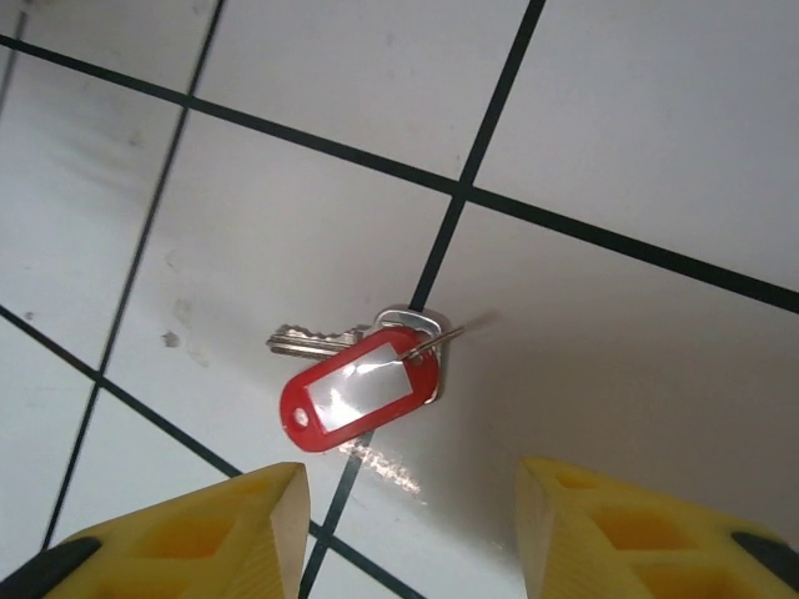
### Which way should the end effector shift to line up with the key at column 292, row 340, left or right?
left

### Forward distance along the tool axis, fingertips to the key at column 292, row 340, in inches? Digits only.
2.1

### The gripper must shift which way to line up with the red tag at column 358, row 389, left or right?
left

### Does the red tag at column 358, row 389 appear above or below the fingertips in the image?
above

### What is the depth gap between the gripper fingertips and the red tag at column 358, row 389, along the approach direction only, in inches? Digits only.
1.5

